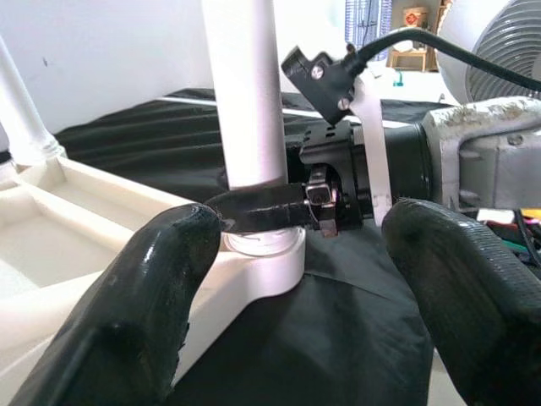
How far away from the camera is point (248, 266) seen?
0.216 m

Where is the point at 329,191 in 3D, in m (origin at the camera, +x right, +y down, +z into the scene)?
(0.026, -0.007, 0.169)

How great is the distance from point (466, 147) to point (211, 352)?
178 mm

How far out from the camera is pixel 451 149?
15.6 cm

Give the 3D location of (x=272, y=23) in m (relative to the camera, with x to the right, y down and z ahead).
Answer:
(-0.002, -0.091, 0.171)

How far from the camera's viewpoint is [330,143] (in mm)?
178

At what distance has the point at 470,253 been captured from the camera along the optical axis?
0.066m

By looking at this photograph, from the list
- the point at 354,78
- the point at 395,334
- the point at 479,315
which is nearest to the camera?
the point at 479,315

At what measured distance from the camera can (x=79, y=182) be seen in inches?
13.65

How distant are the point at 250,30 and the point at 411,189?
0.109m

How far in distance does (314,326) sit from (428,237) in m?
0.156

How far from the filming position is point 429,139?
0.166m

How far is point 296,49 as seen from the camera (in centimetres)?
15.3

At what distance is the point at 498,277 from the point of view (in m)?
0.061

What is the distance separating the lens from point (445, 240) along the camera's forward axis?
0.072 metres

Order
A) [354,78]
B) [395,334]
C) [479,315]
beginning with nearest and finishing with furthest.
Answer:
[479,315], [354,78], [395,334]

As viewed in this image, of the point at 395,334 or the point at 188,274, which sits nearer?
the point at 188,274

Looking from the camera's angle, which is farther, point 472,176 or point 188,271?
point 472,176

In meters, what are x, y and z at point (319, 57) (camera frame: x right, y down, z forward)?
(0.019, -0.065, 0.150)

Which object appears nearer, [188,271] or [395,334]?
[188,271]

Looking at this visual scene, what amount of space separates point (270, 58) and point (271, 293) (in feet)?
0.488

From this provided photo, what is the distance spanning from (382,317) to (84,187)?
0.993 ft

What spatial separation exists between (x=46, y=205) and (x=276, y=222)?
22.6 cm
